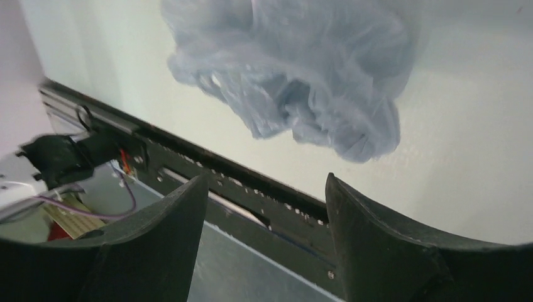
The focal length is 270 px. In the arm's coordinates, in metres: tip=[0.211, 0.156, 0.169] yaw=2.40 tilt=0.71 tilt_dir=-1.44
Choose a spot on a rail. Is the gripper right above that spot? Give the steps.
Rail: pixel (238, 183)
Going straight down, the gripper lands at: (353, 109)
Error right in the image ≈ -0.153 m
Error up in the image ≈ -0.142 m
Image right, in the arm's axes = (cos(yaw), sin(yaw)) = (cos(2.40), sin(2.40)) = (-0.737, 0.675)
Image up, in the arm's axes = (-sin(yaw), cos(yaw)) = (-0.675, -0.737)
Move = error right × image right + error up × image up = -0.153 × (-0.737, 0.675) + (-0.142) × (-0.675, -0.737) = (0.209, 0.001) m
Target = tip + move = (0.211, 0.156) + (0.209, 0.001) = (0.420, 0.157) m
Distance to move = √(0.209² + 0.001²) = 0.209 m
Lined up (within 0.02 m)? 0.209 ≥ 0.02, so no
